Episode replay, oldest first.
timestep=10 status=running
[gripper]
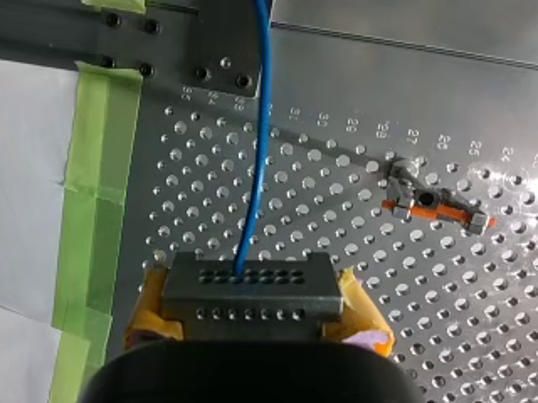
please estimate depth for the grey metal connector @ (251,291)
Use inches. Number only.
4.6
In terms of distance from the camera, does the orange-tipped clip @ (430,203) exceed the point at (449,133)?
no
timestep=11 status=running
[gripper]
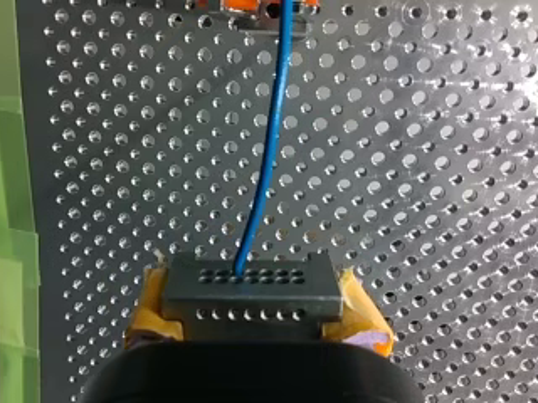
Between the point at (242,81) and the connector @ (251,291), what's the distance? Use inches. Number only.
9.6
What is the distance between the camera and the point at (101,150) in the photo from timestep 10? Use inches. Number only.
15.0
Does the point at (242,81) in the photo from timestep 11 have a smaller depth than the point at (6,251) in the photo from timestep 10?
yes
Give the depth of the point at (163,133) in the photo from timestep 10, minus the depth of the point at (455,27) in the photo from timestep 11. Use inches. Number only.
2.3
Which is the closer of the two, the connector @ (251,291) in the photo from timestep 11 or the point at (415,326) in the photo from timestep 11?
connector @ (251,291) in the photo from timestep 11
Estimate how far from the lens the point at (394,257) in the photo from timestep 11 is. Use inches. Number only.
14.1
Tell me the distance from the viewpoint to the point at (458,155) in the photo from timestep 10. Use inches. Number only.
13.5
